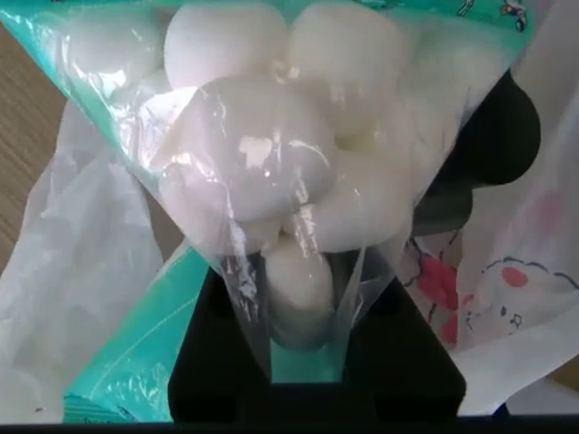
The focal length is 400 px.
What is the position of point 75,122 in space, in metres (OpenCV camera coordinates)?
(-0.117, -0.052, 0.203)

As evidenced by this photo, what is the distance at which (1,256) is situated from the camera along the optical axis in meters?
0.193

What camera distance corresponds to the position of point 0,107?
197mm

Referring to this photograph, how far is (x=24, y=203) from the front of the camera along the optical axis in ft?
0.645

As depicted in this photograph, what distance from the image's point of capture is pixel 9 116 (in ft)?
0.649

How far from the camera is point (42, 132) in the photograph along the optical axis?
20.0 centimetres

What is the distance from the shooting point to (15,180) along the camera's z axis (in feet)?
0.644

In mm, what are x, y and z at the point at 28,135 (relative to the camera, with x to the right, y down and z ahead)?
(-142, -44, 199)

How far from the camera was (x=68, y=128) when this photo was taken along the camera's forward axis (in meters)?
0.202

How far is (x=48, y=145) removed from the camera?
200 millimetres

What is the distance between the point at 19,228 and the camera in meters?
0.199
